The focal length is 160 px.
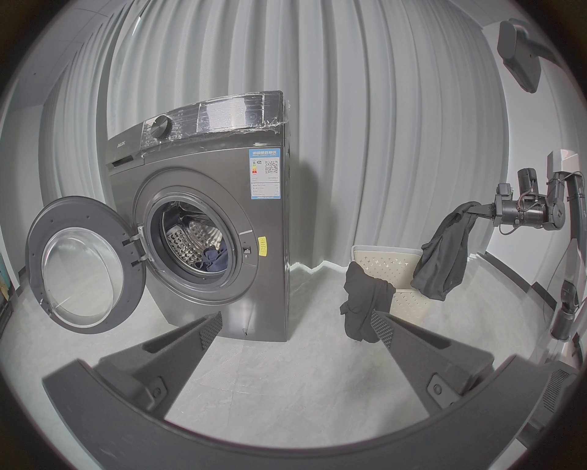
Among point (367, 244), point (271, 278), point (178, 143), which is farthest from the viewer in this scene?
point (367, 244)

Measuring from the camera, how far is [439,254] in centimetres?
34.1

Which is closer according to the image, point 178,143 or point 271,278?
point 178,143

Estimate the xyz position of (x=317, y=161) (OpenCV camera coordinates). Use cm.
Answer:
(13.1, -39.9, 82.2)

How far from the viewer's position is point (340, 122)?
790 millimetres

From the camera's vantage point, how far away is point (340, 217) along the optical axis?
39.70 inches

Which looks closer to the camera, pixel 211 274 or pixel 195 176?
pixel 195 176

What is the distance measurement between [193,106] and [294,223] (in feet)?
2.606

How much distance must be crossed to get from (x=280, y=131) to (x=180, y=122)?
243 millimetres

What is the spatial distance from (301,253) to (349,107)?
3.182 ft

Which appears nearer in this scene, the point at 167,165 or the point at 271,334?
the point at 167,165

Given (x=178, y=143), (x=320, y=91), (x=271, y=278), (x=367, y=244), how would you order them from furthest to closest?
(x=367, y=244), (x=320, y=91), (x=271, y=278), (x=178, y=143)

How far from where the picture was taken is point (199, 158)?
1.029 ft

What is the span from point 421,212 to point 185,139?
4.464 ft

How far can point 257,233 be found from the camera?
1.284 ft

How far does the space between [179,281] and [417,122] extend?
146.9 cm

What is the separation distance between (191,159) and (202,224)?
0.475 metres

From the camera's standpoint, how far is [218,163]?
0.321 meters

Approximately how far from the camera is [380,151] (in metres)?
0.808

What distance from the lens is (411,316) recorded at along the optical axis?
0.515 meters

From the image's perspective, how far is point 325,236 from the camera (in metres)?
1.075

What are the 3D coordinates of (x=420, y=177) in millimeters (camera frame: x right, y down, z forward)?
(887, -401, 890)

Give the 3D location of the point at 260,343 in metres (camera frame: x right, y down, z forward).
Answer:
(-0.144, 0.475, 0.605)
